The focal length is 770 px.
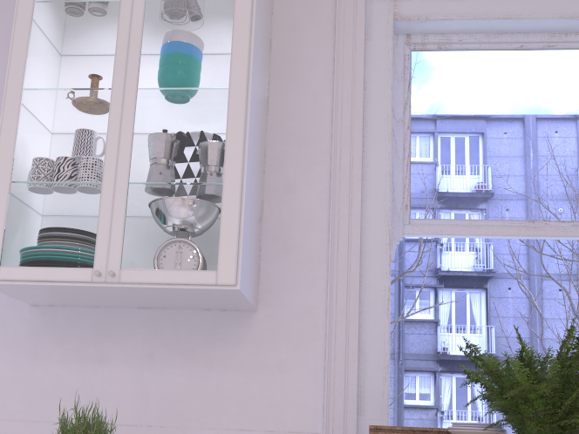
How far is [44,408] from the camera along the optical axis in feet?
8.68

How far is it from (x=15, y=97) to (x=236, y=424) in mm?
1307

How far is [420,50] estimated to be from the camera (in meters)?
3.06

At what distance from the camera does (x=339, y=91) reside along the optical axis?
113 inches

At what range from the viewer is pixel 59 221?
2410 mm

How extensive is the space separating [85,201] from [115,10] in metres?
0.66

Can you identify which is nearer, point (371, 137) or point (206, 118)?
point (206, 118)

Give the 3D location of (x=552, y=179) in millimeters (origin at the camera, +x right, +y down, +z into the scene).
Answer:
(967, -135, 2861)

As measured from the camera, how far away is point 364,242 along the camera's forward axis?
2.75 metres

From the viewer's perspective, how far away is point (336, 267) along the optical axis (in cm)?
268

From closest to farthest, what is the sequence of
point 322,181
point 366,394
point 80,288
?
point 80,288 < point 366,394 < point 322,181

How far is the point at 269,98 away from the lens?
2.90 m

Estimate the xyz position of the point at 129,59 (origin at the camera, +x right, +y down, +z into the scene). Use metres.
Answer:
(-0.52, -0.51, 2.55)

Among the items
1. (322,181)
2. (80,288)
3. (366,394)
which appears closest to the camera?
(80,288)

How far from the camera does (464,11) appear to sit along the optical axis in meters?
2.96

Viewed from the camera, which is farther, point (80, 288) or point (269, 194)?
point (269, 194)

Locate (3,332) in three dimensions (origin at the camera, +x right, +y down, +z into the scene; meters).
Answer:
(-1.02, 0.41, 2.74)

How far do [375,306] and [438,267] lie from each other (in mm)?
3466

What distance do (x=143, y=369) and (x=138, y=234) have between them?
0.55 m

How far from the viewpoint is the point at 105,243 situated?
237 cm

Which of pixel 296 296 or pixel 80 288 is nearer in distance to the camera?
pixel 80 288

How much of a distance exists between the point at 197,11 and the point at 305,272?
0.95 metres

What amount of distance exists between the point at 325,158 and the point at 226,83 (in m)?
0.51
